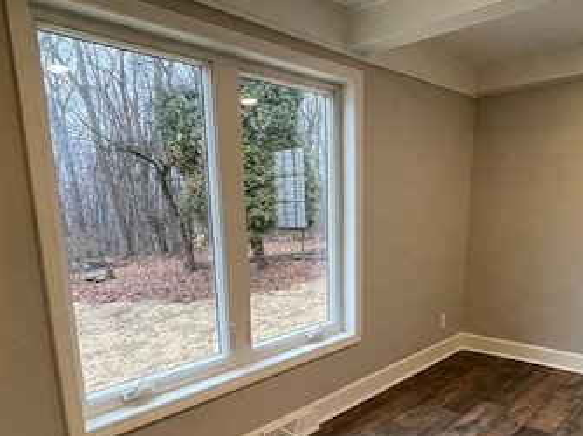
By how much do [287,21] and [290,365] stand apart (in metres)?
1.71

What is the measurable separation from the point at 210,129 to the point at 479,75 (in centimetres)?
238

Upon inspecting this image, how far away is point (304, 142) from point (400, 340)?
158 cm

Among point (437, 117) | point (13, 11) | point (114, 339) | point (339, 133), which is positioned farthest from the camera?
point (437, 117)

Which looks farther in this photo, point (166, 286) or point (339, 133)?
point (339, 133)

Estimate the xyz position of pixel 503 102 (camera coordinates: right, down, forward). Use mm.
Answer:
(1672, -866, 3568)

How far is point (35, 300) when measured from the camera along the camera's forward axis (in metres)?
1.54

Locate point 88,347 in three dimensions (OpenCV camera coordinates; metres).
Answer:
(-0.81, 0.54, 1.77)

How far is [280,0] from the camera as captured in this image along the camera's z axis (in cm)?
227

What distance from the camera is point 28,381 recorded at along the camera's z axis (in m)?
1.51

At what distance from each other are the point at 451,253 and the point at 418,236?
57 centimetres

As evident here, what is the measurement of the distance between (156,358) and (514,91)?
320 cm

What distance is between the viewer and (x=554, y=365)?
10.5 feet

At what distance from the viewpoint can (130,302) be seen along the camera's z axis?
6.23 feet

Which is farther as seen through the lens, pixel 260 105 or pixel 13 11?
pixel 260 105

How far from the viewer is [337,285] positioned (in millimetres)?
2759

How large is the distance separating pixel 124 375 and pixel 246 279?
72cm

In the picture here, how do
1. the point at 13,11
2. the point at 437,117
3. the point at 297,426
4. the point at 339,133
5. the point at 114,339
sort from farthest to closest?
the point at 437,117, the point at 339,133, the point at 297,426, the point at 114,339, the point at 13,11

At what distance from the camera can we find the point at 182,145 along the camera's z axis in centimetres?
208

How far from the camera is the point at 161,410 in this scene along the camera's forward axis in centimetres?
181

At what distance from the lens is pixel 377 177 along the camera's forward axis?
2862 mm

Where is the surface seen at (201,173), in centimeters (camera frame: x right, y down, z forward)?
(-41, -18, 215)

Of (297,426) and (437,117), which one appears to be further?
(437,117)
